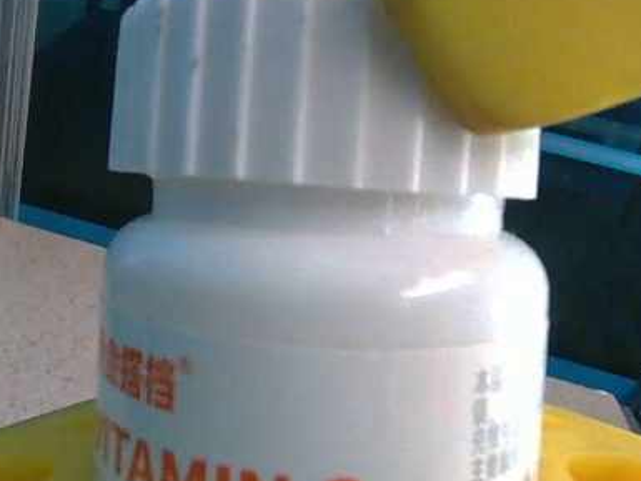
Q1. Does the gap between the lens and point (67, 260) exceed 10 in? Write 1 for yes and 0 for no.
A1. 1

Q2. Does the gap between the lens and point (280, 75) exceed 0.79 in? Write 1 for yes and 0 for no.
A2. 1

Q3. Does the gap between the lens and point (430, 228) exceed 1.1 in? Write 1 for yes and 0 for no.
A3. 1

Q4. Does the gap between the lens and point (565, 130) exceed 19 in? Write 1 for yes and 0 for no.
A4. 1

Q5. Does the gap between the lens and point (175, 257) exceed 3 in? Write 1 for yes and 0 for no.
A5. 0

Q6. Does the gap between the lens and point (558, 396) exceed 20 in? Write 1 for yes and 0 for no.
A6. 1

